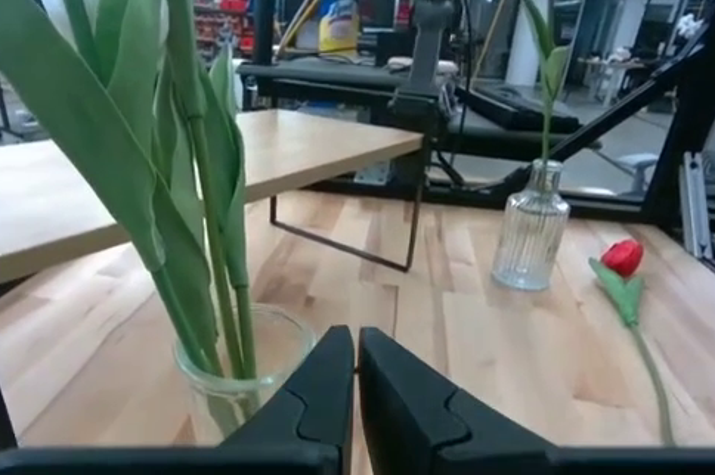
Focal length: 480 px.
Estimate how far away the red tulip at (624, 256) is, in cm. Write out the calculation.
True size: about 4.2 cm
Endpoints: (613, 268), (639, 242)
Size in pixels = sqrt((639 - 613)^2 + (268 - 242)^2) = 37 px
Depth = focal length * true size / size in pixels = 480 * 4.2 / 37 = 54.5 cm
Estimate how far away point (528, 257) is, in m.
0.505
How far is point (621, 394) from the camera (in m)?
0.363
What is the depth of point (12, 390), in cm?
34.6
